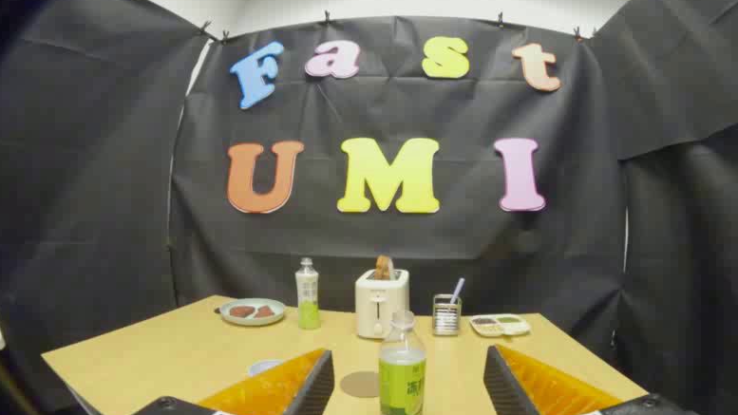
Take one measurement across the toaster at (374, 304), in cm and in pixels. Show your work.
Physical size ≈ 12.8 cm
Edges: (355, 304), (408, 304)
Apparent size = 408 − 355 = 53 px
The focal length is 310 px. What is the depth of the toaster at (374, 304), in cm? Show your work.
Distance = focal length × physical size ÷ apparent size = 310 × 12.8 ÷ 53 = 74.9 cm
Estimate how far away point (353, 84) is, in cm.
103.2
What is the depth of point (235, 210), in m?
0.979
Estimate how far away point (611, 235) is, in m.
0.969
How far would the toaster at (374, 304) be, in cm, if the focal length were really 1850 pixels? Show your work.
Distance = focal length × physical size ÷ apparent size = 1850 × 12.8 ÷ 53 = 446.8 cm
